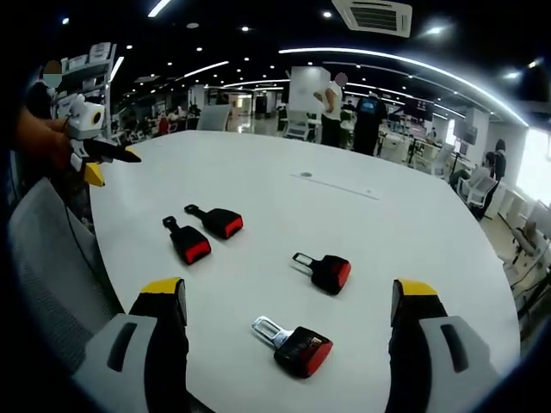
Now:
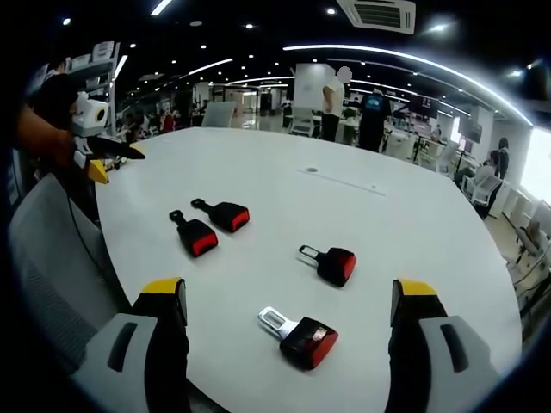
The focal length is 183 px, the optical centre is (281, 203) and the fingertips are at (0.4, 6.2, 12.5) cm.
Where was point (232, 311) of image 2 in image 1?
[226, 320]
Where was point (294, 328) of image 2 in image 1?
[289, 337]
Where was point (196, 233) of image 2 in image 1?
[189, 240]
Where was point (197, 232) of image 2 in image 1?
[190, 239]
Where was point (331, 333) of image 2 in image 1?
[325, 342]
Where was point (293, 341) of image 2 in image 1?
[287, 350]
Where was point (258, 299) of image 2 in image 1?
[253, 308]
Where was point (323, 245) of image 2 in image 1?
[317, 253]
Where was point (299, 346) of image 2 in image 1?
[292, 355]
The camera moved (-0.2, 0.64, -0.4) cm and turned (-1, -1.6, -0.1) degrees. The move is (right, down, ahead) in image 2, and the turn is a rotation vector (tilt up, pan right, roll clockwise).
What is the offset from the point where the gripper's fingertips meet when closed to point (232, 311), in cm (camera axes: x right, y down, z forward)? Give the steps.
In image 1: (226, 320)
Lens distortion: too large to triangulate
Depth ≈ 19.6 cm
Right of the camera ≈ -6.2 cm
Down from the camera ≈ 13.8 cm
Offset = (right, down, depth) - fingertips = (-6.2, 13.8, 19.6) - (0.4, 6.2, 12.5) = (-6.6, 7.6, 7.1) cm
Between the fingers? no
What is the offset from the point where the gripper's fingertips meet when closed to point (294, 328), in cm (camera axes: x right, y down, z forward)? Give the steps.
In image 1: (289, 337)
Lens distortion: too large to triangulate
Depth ≈ 16.2 cm
Right of the camera ≈ 1.5 cm
Down from the camera ≈ 13.5 cm
Offset = (right, down, depth) - fingertips = (1.5, 13.5, 16.2) - (0.4, 6.2, 12.5) = (1.1, 7.3, 3.7) cm
Between the fingers? no
